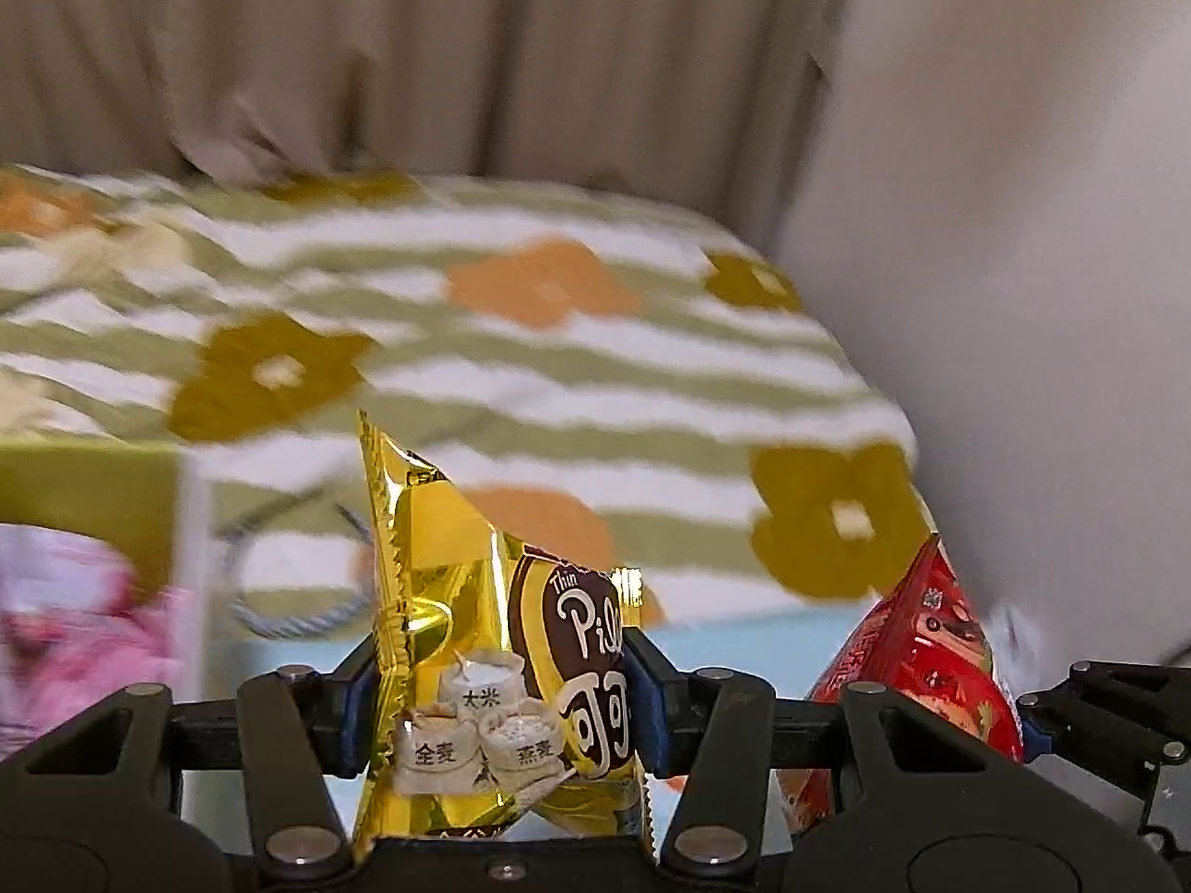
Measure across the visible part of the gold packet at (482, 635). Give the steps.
Physical size ≈ 4.6 cm
Opposite edges: (374, 634), (621, 637)
Apparent size = √((621 - 374)² + (637 - 634)²) = 247 px
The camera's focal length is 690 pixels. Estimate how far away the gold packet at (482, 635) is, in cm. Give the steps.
Depth = focal length × physical size / apparent size = 690 × 4.6 / 247 = 12.9 cm
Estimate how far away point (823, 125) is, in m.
1.12
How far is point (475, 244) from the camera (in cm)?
96.7
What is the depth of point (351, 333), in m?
0.81
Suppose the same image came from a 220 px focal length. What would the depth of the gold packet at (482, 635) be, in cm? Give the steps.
Depth = focal length × physical size / apparent size = 220 × 4.6 / 247 = 4.1 cm
